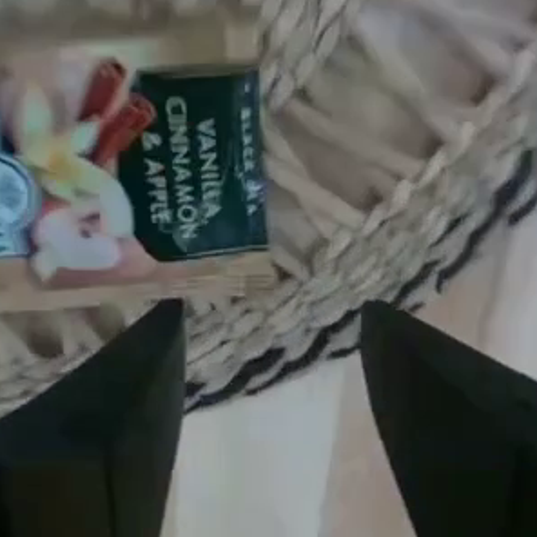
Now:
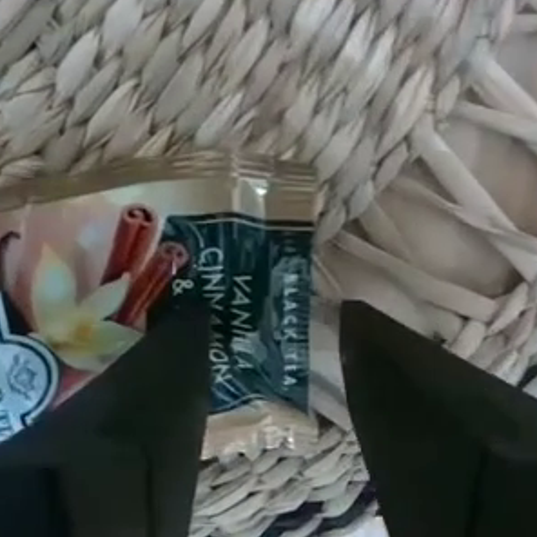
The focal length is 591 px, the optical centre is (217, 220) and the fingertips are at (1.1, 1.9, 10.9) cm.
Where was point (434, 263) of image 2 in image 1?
[371, 129]
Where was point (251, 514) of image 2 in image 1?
[223, 360]
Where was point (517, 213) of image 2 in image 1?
[433, 80]
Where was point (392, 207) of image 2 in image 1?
[332, 78]
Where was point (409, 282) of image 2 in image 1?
[351, 146]
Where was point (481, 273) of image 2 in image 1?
[408, 137]
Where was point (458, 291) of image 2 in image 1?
[391, 154]
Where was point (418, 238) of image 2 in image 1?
[358, 108]
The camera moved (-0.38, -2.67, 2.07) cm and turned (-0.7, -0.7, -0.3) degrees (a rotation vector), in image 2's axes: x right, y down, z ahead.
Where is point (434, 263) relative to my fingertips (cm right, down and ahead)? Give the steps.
Same point in image 1: (371, 129)
Lens distortion: small
Corrected for the turn = (371, 129) rotated by (0.7, 0.7, 0.3) degrees = (380, 122)
Parallax in y = 122 - 263 = -141 px
Pixels from centre = 122 - 220 = -98 px
Depth = (focal length · move down - pixels from centre · move ahead) / parallax = (591 · (-2.67) - (-98) · 2.07) / (-141) = (-1577.97 - (-202.86)) / (-141) = -1375.11 / (-141) = 9.8 cm
Right of the camera = (x - centre x) · depth / focal length = (434 - 217) · 9.8 / 591 = 3.6 cm
Down from the camera = (y - centre y) · depth / focal length = (263 - 220) · 9.8 / 591 = 0.7 cm
Offset = (right, down, depth) - fingertips = (3.6, 0.7, 9.8) - (1.1, 1.9, 10.9) = (2.5, -1.2, -1.1) cm
Between the fingers? maybe
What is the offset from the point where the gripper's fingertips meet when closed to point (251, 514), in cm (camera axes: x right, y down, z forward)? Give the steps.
Same point in image 1: (223, 360)
Lens distortion: small
Corrected for the turn = (223, 360) rotated by (0.7, 0.7, 0.3) degrees = (229, 352)
Parallax in y = 352 - 514 = -162 px
Pixels from centre = 352 - 220 = 132 px
Depth = (focal length · move down - pixels from centre · move ahead) / parallax = (591 · (-2.67) - 132 · 2.07) / (-162) = (-1577.97 - 273.24) / (-162) = -1851.21 / (-162) = 11.4 cm
Right of the camera = (x - centre x) · depth / focal length = (251 - 217) · 11.4 / 591 = 0.7 cm
Down from the camera = (y - centre y) · depth / focal length = (514 - 220) · 11.4 / 591 = 5.7 cm
Offset = (right, down, depth) - fingertips = (0.7, 5.7, 11.4) - (1.1, 1.9, 10.9) = (-0.4, 3.8, 0.5) cm
Between the fingers? no
